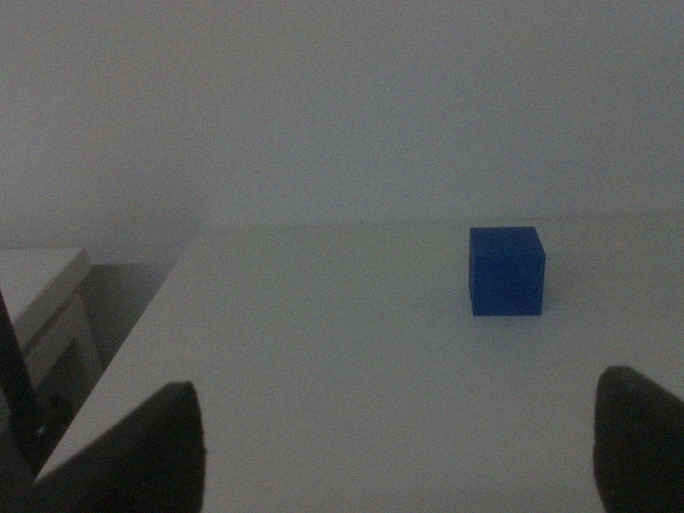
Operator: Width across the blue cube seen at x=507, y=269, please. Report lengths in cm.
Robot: The blue cube seen at x=507, y=269: about 5.4cm.
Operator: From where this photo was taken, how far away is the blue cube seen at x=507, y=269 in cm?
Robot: About 46.4cm from the camera.
